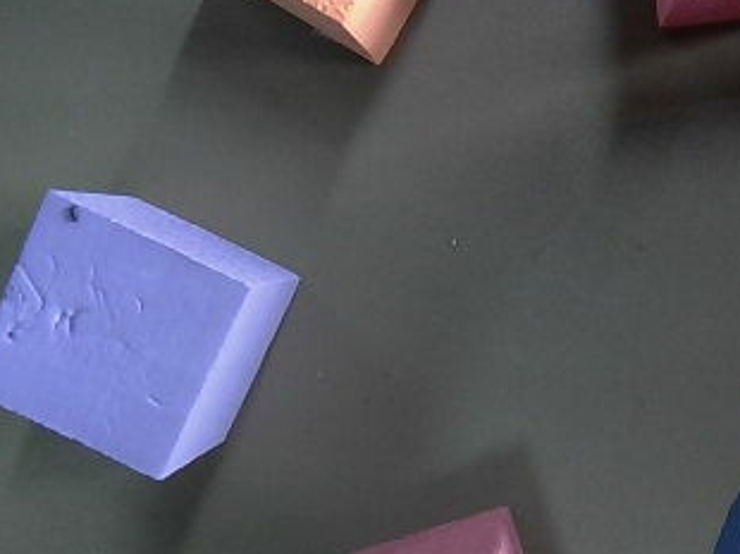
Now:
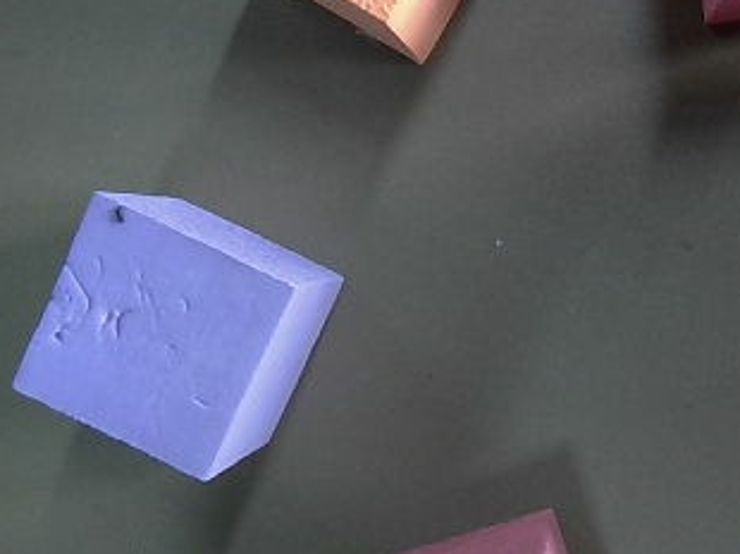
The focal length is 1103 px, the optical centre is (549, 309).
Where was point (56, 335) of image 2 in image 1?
[8, 334]
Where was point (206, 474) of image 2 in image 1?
[161, 472]
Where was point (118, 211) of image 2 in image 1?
[72, 209]
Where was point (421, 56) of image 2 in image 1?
[377, 57]
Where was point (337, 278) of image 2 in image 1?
[293, 277]
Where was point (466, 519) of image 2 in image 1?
[422, 517]
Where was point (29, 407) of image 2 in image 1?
out of view
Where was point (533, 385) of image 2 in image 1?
[489, 384]
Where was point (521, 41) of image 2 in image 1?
[477, 43]
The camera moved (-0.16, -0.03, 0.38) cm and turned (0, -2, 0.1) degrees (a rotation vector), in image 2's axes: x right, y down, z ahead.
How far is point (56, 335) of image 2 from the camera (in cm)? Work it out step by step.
Same point in image 1: (8, 334)
Lens distortion: small
Without the rotation = (8, 334) rotated by (0, 2, -0.1) degrees = (55, 334)
Shift in x = 55 - 56 = -1 px, too small to triangulate
Estimated depth ~ 30.0 cm
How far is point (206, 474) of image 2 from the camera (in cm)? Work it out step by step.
Same point in image 1: (161, 472)
Lens distortion: small
Without the rotation = (161, 472) rotated by (0, 2, -0.1) degrees = (204, 471)
Shift in y = 471 - 474 = -3 px, too small to triangulate
Estimated depth ~ 30.1 cm
